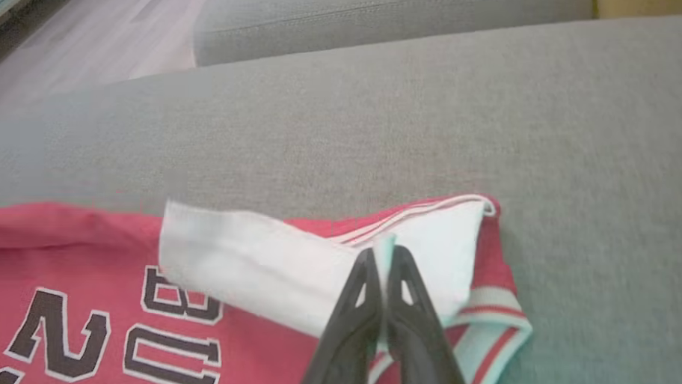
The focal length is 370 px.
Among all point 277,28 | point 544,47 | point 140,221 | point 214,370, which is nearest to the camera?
point 214,370

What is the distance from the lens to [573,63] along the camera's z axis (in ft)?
0.799

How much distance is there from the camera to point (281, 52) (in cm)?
53.3

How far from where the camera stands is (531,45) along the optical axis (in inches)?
10.83

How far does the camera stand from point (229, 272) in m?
0.156

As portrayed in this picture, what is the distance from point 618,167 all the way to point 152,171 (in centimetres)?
30.7

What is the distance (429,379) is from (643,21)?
1.119 feet

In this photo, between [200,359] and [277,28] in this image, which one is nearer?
[200,359]

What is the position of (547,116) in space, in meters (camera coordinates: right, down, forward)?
(0.123, -0.046, 0.213)

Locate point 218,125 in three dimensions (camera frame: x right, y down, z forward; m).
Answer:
(-0.096, -0.052, 0.310)

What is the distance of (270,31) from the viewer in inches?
20.81

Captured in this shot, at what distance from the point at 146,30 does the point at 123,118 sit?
4.865 ft

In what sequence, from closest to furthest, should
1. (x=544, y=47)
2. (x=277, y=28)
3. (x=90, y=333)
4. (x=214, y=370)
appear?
(x=214, y=370)
(x=90, y=333)
(x=544, y=47)
(x=277, y=28)

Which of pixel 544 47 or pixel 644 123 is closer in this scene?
pixel 644 123

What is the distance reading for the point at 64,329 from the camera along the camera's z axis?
0.718 ft

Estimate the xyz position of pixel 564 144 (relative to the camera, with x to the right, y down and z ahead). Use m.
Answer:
(0.123, -0.027, 0.195)

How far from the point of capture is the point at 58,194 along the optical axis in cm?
31.5

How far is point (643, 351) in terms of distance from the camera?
124 mm

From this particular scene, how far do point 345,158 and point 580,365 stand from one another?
0.550 feet

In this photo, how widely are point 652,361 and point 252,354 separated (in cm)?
16.9

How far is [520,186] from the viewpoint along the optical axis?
186 mm

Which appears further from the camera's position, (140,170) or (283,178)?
(140,170)

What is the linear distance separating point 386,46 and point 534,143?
0.176m
